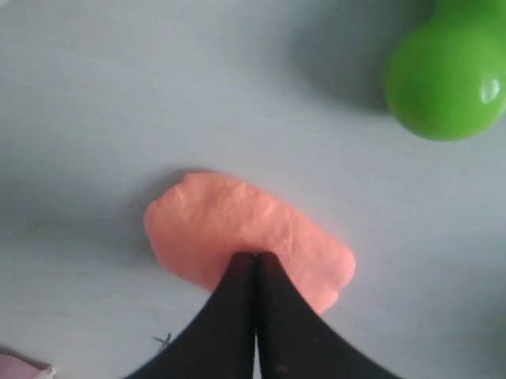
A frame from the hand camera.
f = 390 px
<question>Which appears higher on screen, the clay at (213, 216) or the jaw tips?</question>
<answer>the clay at (213, 216)</answer>
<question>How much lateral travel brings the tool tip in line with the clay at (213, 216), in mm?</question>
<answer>left by 13</answer>
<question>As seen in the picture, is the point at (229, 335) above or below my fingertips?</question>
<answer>below</answer>
